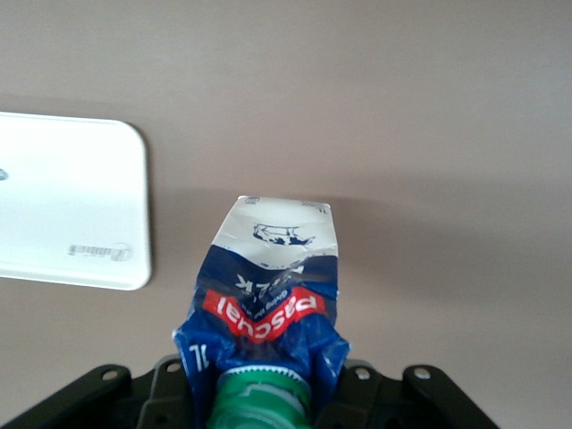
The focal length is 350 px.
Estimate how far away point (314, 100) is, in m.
0.380
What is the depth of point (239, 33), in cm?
36.9
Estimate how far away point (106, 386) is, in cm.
10.4
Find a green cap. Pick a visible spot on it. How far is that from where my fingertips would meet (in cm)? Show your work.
Where the fingertips would meet: at (265, 341), depth ≈ 16.4 cm
Green cap: at (259, 397), depth ≈ 9.4 cm
Ahead = object depth − fingertip depth = 9.4 − 16.4 = -7.0 cm
Right of the fingertips ≈ 0.3 cm
Down from the fingertips ≈ -1.0 cm
Straight-line distance = √(ahead² + right² + down²) = √((-7.0)² + 0.3² + (-1.0)²) = 7.1 cm
